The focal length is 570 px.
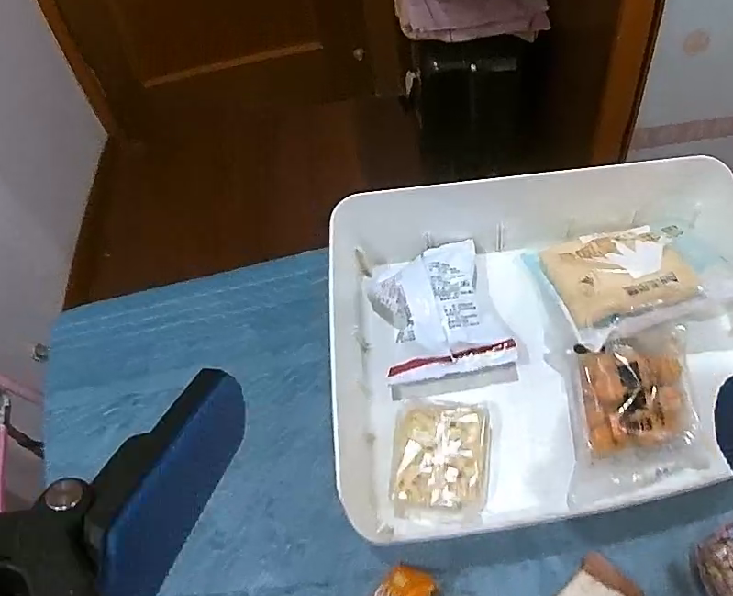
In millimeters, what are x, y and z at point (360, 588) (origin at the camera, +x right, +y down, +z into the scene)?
(-13, 212, 376)

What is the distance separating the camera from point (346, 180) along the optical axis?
1399 mm

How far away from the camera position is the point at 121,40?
1297 mm

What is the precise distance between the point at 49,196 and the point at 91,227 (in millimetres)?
184

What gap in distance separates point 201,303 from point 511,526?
0.325m

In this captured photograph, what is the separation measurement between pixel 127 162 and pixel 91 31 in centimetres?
41.9

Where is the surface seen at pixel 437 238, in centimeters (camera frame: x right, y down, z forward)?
(5.7, -4.8, 45.3)

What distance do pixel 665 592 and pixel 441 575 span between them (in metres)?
0.162

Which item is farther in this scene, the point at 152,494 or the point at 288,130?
the point at 288,130

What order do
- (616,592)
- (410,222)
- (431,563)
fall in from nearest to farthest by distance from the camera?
1. (616,592)
2. (431,563)
3. (410,222)

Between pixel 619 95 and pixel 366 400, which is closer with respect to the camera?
pixel 366 400

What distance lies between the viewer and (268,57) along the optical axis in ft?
4.609

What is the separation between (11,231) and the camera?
42.23 inches

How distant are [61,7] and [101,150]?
1.483 feet

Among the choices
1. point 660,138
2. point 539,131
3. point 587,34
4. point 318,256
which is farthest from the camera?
point 539,131

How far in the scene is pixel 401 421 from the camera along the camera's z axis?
1.327ft

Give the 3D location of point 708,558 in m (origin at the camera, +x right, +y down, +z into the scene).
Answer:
(0.230, 0.199, 0.320)

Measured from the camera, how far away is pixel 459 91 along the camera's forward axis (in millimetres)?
1061

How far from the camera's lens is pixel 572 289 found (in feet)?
1.305

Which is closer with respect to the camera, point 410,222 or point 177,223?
point 410,222

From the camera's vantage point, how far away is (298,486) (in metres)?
0.419

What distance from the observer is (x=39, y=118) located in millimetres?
1189

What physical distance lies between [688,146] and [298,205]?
912mm
